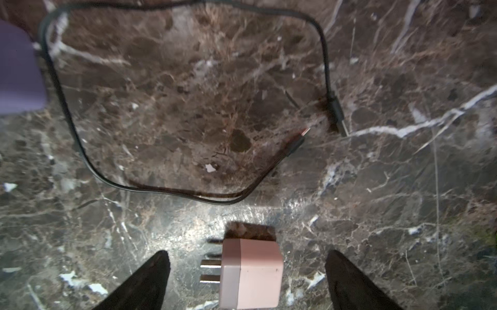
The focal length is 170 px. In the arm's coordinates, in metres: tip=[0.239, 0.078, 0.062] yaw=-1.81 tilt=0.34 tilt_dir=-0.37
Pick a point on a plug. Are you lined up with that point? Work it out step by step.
Plug: at (255, 274)
Spot straight below the gripper: (244, 216)
Offset right in the image ≈ 0.008 m
Offset up in the image ≈ -0.031 m
Image right, in the arm's axes = (cos(yaw), sin(yaw)) = (cos(-1.81), sin(-1.81)) = (-0.237, -0.972)
Image up, in the arm's axes = (-sin(yaw), cos(yaw)) = (0.972, -0.237)
Move = offset right × image right + offset up × image up = 0.008 × (-0.237, -0.972) + (-0.031) × (0.972, -0.237) = (-0.032, 0.000) m
Goal = tip + move = (0.239, 0.078) + (-0.032, 0.000) = (0.207, 0.078) m
Length of the move = √((-0.032)² + 0.000²) = 0.032 m
Lined up (within 0.02 m)? 0.032 ≥ 0.02, so no
